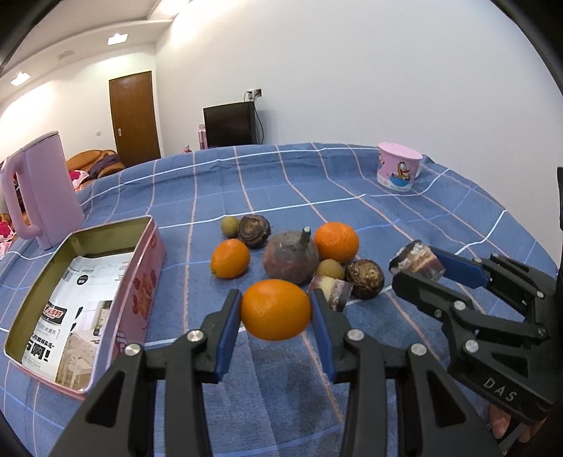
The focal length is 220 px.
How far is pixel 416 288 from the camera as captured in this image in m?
0.103

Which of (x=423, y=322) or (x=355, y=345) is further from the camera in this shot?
(x=423, y=322)

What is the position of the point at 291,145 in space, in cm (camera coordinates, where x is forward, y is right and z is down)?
(44.1, 3.5, -21.0)

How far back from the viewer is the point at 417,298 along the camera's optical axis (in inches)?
3.98

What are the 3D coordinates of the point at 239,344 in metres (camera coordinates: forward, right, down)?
(0.140, -0.026, 0.075)

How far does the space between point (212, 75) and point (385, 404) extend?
2.544 metres

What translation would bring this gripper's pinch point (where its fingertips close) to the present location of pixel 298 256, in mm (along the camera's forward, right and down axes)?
(39, 18, -22)

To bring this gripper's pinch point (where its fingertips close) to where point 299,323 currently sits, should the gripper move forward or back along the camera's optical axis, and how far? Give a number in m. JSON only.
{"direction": "back", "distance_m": 0.026}

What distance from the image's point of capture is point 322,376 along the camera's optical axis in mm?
119

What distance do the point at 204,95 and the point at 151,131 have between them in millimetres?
2134

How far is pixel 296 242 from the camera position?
6.80 inches

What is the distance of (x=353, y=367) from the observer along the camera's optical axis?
0.063m

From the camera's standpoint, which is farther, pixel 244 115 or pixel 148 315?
pixel 244 115

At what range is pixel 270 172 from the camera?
41.1 cm

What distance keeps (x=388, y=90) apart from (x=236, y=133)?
48.29 inches

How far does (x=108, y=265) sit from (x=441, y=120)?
1.229 meters

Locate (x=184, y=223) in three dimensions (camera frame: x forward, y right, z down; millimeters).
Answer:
(285, -128, -24)

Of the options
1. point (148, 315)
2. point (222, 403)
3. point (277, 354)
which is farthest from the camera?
point (148, 315)

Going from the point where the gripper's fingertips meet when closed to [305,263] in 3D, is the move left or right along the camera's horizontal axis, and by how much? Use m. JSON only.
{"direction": "right", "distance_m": 0.024}

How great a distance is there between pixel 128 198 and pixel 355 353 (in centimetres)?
45.7

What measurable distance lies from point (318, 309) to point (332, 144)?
0.460m

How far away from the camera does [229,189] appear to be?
37.6cm

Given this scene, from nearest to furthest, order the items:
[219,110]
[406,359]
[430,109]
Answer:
[406,359] → [430,109] → [219,110]

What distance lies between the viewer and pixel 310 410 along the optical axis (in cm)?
10.0

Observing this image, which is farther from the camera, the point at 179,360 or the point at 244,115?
the point at 244,115

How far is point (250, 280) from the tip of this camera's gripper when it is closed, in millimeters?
69

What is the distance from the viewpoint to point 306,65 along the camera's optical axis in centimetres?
102.8
